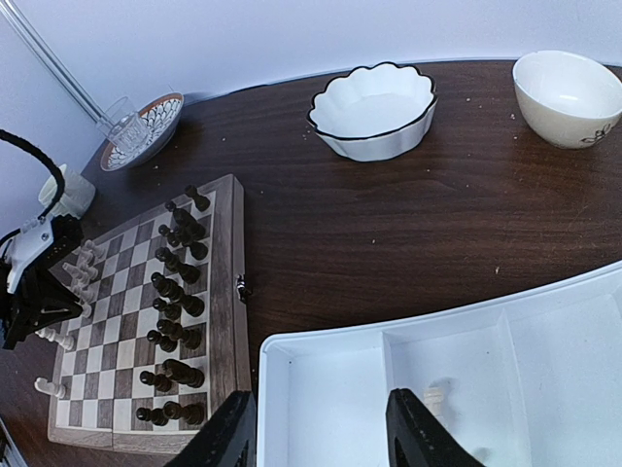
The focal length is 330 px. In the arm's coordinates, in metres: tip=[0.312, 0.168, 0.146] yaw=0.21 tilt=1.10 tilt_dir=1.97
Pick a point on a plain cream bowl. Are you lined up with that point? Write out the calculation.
Plain cream bowl: pixel (569, 96)
Going straight down, the gripper lands at: (390, 425)
Gap right in the image ~ 0.244 m
Gap up in the image ~ 0.253 m
Image right, in the arm's axes = (cos(yaw), sin(yaw)) = (cos(0.21), sin(0.21)) = (0.978, 0.208)
Image up, in the arm's axes = (-sin(yaw), cos(yaw)) = (-0.208, 0.978)
Move = gap right * image right + gap up * image up = 0.244 * (0.978, 0.208) + 0.253 * (-0.208, 0.978) = (0.186, 0.298) m
Target = tip + move = (0.312, 0.168) + (0.186, 0.298) = (0.498, 0.466) m
Distance to move = sqrt(0.186**2 + 0.298**2) = 0.351 m
Lined up (within 0.02 m)? 0.351 >= 0.02, so no
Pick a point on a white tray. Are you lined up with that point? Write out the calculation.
White tray: pixel (526, 364)
Going straight down, the gripper lands at: (390, 425)
Gap right in the image ~ 0.098 m
Gap up in the image ~ 0.023 m
Image right, in the arm's axes = (cos(yaw), sin(yaw)) = (cos(0.21), sin(0.21)) = (0.978, 0.208)
Image up, in the arm's axes = (-sin(yaw), cos(yaw)) = (-0.208, 0.978)
Move = gap right * image right + gap up * image up = 0.098 * (0.978, 0.208) + 0.023 * (-0.208, 0.978) = (0.091, 0.043) m
Target = tip + move = (0.312, 0.168) + (0.091, 0.043) = (0.403, 0.211) m
Distance to move = sqrt(0.091**2 + 0.043**2) = 0.101 m
Lined up (within 0.02 m)? 0.101 >= 0.02, so no
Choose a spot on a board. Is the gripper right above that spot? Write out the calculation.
Board: pixel (93, 417)
Going straight down, the gripper lands at: (390, 425)
Gap right in the image ~ -0.283 m
Gap up in the image ~ -0.013 m (as if seen from straight overhead; perspective puts the point's pixel above the landing spot)
Image right, in the arm's axes = (cos(yaw), sin(yaw)) = (cos(0.21), sin(0.21)) = (0.978, 0.208)
Image up, in the arm's axes = (-sin(yaw), cos(yaw)) = (-0.208, 0.978)
Move = gap right * image right + gap up * image up = -0.283 * (0.978, 0.208) + (-0.013) * (-0.208, 0.978) = (-0.274, -0.072) m
Target = tip + move = (0.312, 0.168) + (-0.274, -0.072) = (0.038, 0.096) m
Distance to move = sqrt((-0.274)**2 + (-0.072)**2) = 0.283 m
Lined up (within 0.02 m)? 0.283 >= 0.02, so no
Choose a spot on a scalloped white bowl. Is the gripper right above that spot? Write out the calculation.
Scalloped white bowl: pixel (372, 114)
Going straight down, the gripper lands at: (390, 425)
Gap right in the image ~ 0.026 m (as if seen from straight overhead; perspective puts the point's pixel left of the landing spot)
Gap up in the image ~ 0.318 m
Image right, in the arm's axes = (cos(yaw), sin(yaw)) = (cos(0.21), sin(0.21)) = (0.978, 0.208)
Image up, in the arm's axes = (-sin(yaw), cos(yaw)) = (-0.208, 0.978)
Move = gap right * image right + gap up * image up = 0.026 * (0.978, 0.208) + 0.318 * (-0.208, 0.978) = (-0.041, 0.316) m
Target = tip + move = (0.312, 0.168) + (-0.041, 0.316) = (0.271, 0.484) m
Distance to move = sqrt((-0.041)**2 + 0.316**2) = 0.319 m
Lined up (within 0.02 m)? 0.319 >= 0.02, so no
